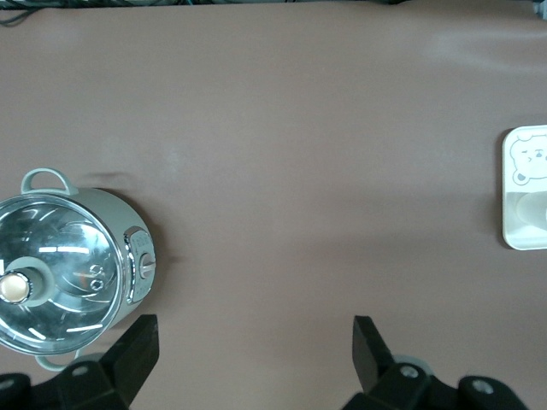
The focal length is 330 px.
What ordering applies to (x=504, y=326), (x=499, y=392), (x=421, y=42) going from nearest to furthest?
(x=499, y=392) < (x=421, y=42) < (x=504, y=326)

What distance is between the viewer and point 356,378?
62.8 centimetres

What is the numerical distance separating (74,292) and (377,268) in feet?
1.745

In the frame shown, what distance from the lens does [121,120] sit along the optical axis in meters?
0.591

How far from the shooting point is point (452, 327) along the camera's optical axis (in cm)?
61.9

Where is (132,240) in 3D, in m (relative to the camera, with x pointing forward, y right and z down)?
(0.507, -0.222, 0.049)

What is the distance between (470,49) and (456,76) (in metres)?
0.050

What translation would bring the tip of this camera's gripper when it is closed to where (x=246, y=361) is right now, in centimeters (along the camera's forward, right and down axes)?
(46.4, -4.6, 22.9)

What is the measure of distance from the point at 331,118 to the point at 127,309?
469mm

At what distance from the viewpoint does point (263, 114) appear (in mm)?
588

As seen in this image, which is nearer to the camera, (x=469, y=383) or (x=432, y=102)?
(x=469, y=383)

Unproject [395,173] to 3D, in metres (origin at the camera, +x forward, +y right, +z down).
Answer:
(0.595, 0.214, -0.063)

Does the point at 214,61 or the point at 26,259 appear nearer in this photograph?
the point at 26,259

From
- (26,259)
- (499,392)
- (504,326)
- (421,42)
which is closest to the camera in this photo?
(499,392)

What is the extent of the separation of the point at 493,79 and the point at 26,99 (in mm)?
833

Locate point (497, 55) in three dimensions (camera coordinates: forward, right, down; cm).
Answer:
(57.6, 38.9, -26.8)

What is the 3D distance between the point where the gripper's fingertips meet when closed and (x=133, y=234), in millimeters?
415

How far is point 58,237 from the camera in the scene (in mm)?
545

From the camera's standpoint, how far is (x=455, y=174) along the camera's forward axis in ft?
1.951

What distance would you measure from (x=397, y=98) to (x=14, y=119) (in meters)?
0.687

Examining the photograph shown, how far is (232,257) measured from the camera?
24.06 inches

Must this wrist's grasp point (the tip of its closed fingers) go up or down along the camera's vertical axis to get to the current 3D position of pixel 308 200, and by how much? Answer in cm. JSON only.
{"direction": "up", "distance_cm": 7.7}

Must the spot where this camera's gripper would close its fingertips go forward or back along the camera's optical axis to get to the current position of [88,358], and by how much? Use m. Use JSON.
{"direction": "back", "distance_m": 0.035}

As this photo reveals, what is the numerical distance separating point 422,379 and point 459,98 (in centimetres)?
61.1

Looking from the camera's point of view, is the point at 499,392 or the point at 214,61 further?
the point at 214,61

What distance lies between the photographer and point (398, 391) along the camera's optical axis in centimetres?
9.5

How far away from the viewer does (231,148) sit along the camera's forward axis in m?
0.594
